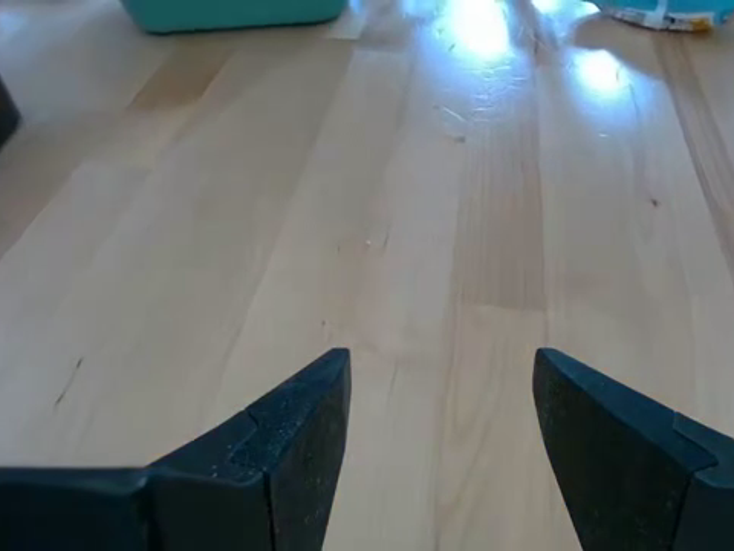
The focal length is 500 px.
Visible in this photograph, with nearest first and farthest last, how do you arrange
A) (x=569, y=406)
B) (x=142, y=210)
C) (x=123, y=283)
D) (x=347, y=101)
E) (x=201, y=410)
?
(x=569, y=406)
(x=201, y=410)
(x=123, y=283)
(x=142, y=210)
(x=347, y=101)

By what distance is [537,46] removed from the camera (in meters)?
0.390

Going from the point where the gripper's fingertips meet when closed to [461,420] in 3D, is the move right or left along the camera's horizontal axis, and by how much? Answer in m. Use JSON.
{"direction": "right", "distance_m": 0.023}

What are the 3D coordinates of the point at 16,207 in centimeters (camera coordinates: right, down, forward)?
(-20.3, -3.9, 29.7)

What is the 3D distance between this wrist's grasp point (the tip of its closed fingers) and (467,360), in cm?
11.9

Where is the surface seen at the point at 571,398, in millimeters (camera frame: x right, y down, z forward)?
(36, 22, 85)

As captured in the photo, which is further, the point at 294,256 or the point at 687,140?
the point at 687,140

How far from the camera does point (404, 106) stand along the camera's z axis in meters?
0.345

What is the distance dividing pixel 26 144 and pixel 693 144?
434 mm

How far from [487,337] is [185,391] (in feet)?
0.450

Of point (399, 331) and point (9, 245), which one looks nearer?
point (399, 331)

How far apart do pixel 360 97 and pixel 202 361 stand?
219 millimetres

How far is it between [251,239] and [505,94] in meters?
0.210

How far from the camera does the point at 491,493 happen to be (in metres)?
0.186

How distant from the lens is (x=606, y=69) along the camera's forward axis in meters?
0.365

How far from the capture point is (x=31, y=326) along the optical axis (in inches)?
9.61

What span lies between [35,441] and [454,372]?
0.177 m

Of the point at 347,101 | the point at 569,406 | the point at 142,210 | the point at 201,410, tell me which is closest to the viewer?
the point at 569,406

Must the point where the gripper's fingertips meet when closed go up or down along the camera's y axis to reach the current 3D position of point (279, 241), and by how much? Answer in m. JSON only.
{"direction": "up", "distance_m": 0.039}

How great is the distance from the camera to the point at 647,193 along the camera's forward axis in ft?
0.926

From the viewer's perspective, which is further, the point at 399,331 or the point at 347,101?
the point at 347,101

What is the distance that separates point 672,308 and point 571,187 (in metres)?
0.092

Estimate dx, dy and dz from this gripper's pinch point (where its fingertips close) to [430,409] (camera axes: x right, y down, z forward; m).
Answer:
(0.011, 0.037, 0.100)

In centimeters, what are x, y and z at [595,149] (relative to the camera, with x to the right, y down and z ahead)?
(14.6, -8.1, 30.9)

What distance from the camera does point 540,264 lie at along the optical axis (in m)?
0.254

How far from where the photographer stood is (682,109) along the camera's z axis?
1.089ft

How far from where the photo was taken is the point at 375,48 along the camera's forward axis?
0.395 m
